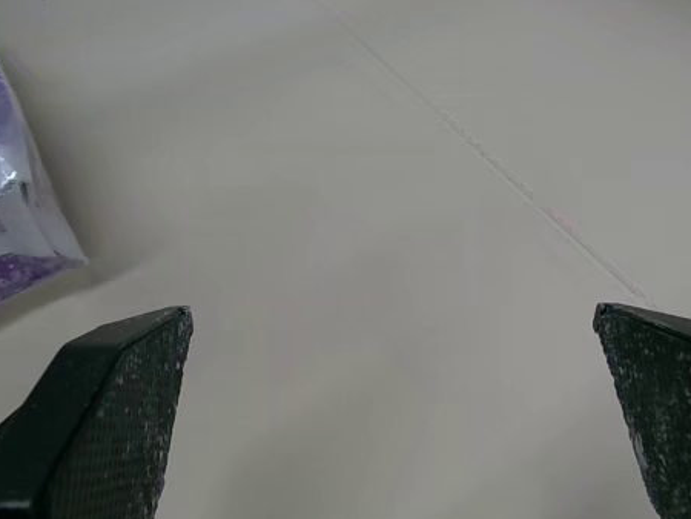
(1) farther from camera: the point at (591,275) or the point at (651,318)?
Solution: The point at (591,275)
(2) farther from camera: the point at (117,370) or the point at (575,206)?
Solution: The point at (575,206)
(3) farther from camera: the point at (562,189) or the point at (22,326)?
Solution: The point at (562,189)
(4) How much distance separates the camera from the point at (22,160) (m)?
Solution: About 0.151m
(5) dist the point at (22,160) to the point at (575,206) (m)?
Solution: About 0.173m
